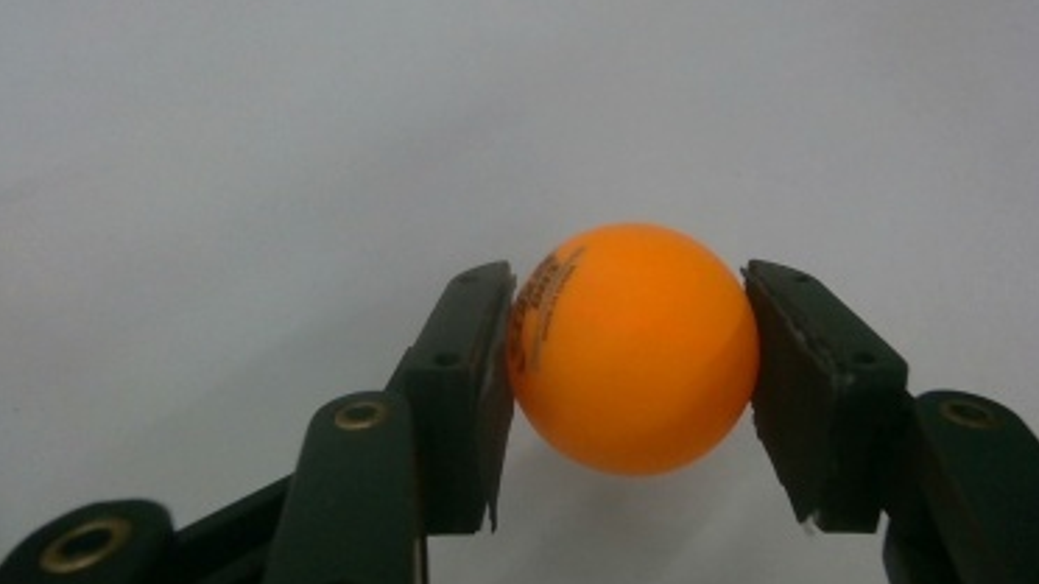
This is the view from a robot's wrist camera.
I'd like the distance from the camera to the orange ball @ [632, 336]. (Unit: millimeters)
70
From this photo, how wide is the orange ball @ [632, 336] in millimeters?
33
